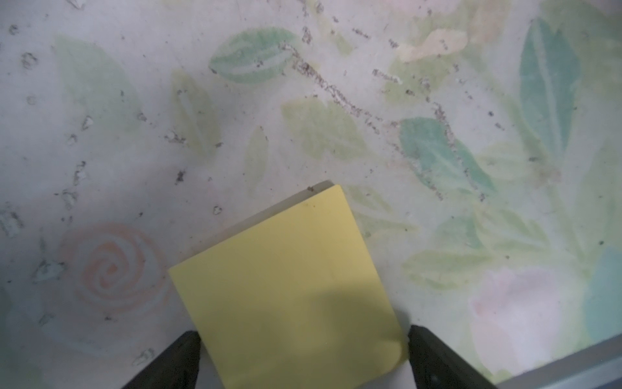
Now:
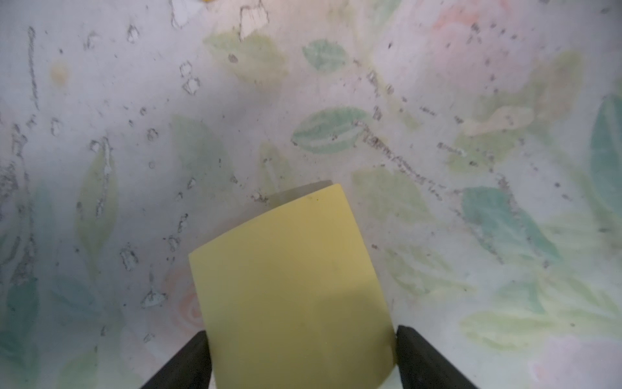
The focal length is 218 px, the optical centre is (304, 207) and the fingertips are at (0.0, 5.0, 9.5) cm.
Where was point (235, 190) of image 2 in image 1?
[144, 130]
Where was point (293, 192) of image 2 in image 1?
[216, 129]
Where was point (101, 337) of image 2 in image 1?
out of view
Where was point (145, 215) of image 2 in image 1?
[27, 165]
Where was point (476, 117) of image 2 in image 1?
[410, 41]
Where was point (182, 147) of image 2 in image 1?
[71, 77]
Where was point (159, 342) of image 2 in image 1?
[61, 324]
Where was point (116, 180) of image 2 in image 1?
out of view
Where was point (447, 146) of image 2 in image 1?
[382, 73]
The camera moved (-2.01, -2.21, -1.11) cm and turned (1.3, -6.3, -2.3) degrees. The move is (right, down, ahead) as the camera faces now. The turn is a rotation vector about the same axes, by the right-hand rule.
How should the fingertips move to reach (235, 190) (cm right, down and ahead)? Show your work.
In image 1: (144, 130)
Lens distortion: small
Without the rotation = (144, 130) rotated by (-1.3, 6.3, 2.3) degrees = (182, 135)
Disparity in y = 135 - 190 = -55 px
Pixels from centre = 135 - 207 = -72 px
Depth = (focal length * move down - pixels from centre * move ahead) / disparity = (218 * (-2.21) - (-72) * (-1.11)) / (-55) = (-481.78 - 79.92) / (-55) = -561.7 / (-55) = 10.2 cm
Right of the camera = (x - centre x) * depth / focal length = (235 - 304) * 10.2 / 218 = -3.2 cm
Down from the camera = (y - centre y) * depth / focal length = (190 - 207) * 10.2 / 218 = -0.8 cm
Offset = (right, down, depth) - fingertips = (-3.2, -0.8, 10.2) - (0.0, 5.0, 9.5) = (-3.2, -5.8, 0.7) cm
Between the fingers? no
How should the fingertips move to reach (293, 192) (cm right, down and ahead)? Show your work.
In image 1: (216, 129)
Lens distortion: small
Without the rotation = (216, 129) rotated by (-1.3, 6.3, 2.3) degrees = (246, 134)
Disparity in y = 134 - 192 = -58 px
Pixels from centre = 134 - 207 = -73 px
Depth = (focal length * move down - pixels from centre * move ahead) / disparity = (218 * (-2.21) - (-73) * (-1.11)) / (-58) = (-481.78 - 81.03) / (-58) = -562.81 / (-58) = 9.7 cm
Right of the camera = (x - centre x) * depth / focal length = (293 - 304) * 9.7 / 218 = -0.5 cm
Down from the camera = (y - centre y) * depth / focal length = (192 - 207) * 9.7 / 218 = -0.7 cm
Offset = (right, down, depth) - fingertips = (-0.5, -0.7, 9.7) - (0.0, 5.0, 9.5) = (-0.5, -5.7, 0.2) cm
Between the fingers? no
